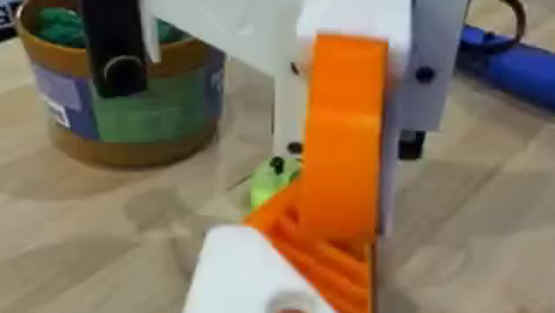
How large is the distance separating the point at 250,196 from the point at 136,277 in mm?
96

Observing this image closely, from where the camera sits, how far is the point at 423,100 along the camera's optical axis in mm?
232

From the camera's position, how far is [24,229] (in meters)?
0.423

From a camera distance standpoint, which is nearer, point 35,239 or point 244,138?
point 35,239

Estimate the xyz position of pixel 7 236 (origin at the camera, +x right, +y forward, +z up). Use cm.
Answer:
(-16.6, 41.9, -5.0)

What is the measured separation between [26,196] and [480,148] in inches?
13.11

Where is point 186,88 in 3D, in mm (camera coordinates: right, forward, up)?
(-60, 439, 46)

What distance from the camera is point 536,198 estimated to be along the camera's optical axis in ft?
1.434

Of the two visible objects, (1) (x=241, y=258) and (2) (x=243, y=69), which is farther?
(2) (x=243, y=69)

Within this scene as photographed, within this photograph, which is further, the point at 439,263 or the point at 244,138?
the point at 244,138

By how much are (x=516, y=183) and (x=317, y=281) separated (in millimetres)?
341

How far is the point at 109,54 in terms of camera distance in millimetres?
326

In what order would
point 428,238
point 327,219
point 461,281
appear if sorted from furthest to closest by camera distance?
1. point 428,238
2. point 461,281
3. point 327,219

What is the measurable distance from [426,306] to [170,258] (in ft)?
0.521

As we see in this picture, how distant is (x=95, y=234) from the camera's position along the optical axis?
0.418 metres

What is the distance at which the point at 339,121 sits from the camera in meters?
0.152

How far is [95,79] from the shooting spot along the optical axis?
13.17 inches

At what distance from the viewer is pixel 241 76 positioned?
0.581 meters

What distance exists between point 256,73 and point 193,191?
17.5 centimetres

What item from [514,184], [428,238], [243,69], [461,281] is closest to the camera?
[461,281]

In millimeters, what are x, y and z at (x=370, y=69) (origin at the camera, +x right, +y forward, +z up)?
(24, 159, 22)

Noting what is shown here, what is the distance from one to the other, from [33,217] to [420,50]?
0.306m

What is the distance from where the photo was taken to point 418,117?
0.237m
